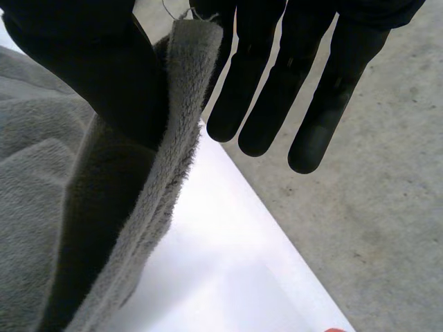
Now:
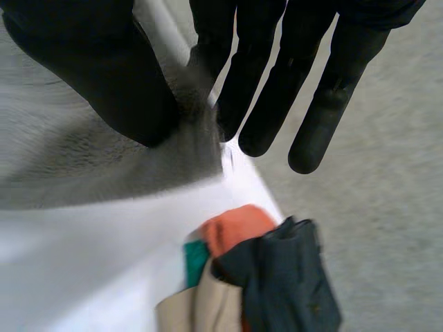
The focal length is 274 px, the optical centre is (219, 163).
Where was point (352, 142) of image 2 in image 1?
[425, 227]
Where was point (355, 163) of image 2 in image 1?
[435, 253]
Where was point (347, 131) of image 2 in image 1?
[415, 216]
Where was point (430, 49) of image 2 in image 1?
out of view
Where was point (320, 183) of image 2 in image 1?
[393, 280]
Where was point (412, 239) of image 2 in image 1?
out of view
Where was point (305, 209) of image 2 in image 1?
[380, 314]
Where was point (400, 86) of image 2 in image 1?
out of view
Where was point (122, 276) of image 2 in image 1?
out of view
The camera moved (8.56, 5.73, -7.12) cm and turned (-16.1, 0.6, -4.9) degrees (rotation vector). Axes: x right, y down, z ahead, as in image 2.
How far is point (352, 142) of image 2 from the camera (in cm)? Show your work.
Same point in image 1: (425, 227)
Lens distortion: small
Without the rotation = (425, 227) rotated by (16.1, -0.6, 4.9) degrees = (411, 165)
Parallax in x = 411 - 352 = 59 px
Pixels from centre = 411 - 219 = 192 px
Depth = (focal length * move right - pixels from centre * move ahead) / parallax = (274 * 8.56 - 192 * (-7.12)) / 59 = (2345.44 - (-1367.04)) / 59 = 3712.48 / 59 = 62.9 cm
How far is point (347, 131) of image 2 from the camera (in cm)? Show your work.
Same point in image 1: (415, 216)
Lens distortion: small
Without the rotation = (415, 216) rotated by (16.1, -0.6, 4.9) degrees = (405, 154)
Parallax in x = 405 - 347 = 58 px
Pixels from centre = 405 - 219 = 186 px
Depth = (focal length * move right - pixels from centre * move ahead) / parallax = (274 * 8.56 - 186 * (-7.12)) / 58 = (2345.44 - (-1324.32)) / 58 = 3669.76 / 58 = 63.3 cm
